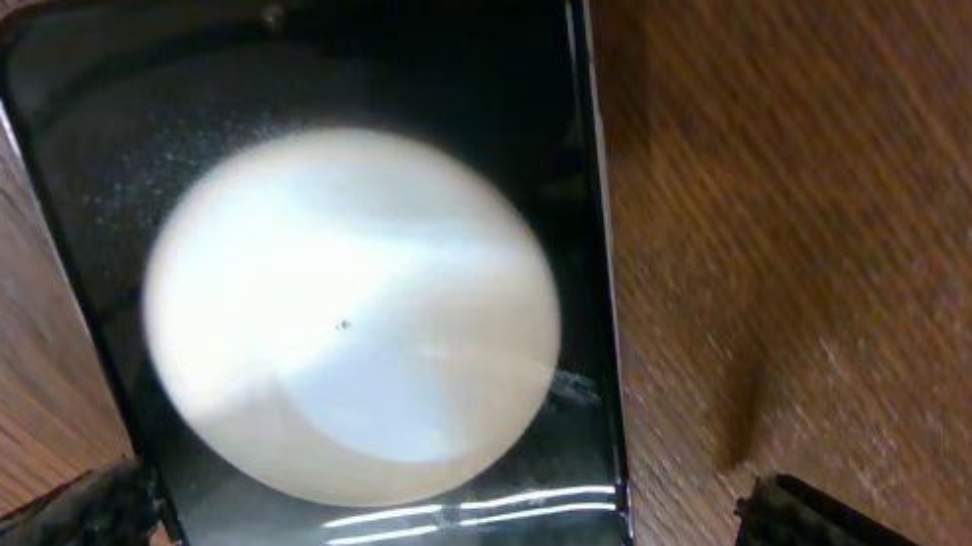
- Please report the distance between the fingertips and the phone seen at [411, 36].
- Close to 0.066 metres.
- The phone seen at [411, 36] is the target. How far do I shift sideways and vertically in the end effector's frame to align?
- It's 0.005 metres left and 0.064 metres up.
